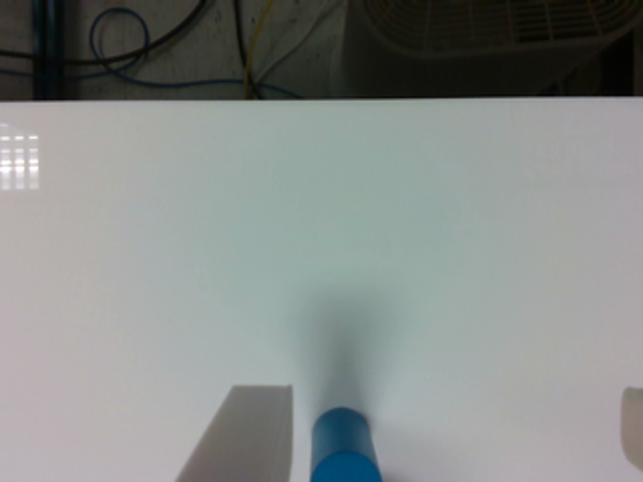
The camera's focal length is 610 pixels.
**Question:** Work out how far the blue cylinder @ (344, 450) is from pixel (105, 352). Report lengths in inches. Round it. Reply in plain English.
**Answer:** The segment joining the blue cylinder @ (344, 450) and pixel (105, 352) has a length of 5 inches.

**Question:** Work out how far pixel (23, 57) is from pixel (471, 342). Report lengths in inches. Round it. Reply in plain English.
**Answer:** The segment joining pixel (23, 57) and pixel (471, 342) has a length of 48 inches.

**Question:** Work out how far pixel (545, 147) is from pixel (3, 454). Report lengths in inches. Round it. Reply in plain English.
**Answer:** The segment joining pixel (545, 147) and pixel (3, 454) has a length of 12 inches.

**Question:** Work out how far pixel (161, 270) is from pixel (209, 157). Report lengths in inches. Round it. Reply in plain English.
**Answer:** The segment joining pixel (161, 270) and pixel (209, 157) has a length of 2 inches.

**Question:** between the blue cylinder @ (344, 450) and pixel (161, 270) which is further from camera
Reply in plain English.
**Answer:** Measured from the camera, the farther of the blue cylinder @ (344, 450) and pixel (161, 270) is pixel (161, 270).

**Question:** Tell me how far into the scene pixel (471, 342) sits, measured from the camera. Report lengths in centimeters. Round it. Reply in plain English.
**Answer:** From where the picture was taken, pixel (471, 342) is about 30 centimeters away.

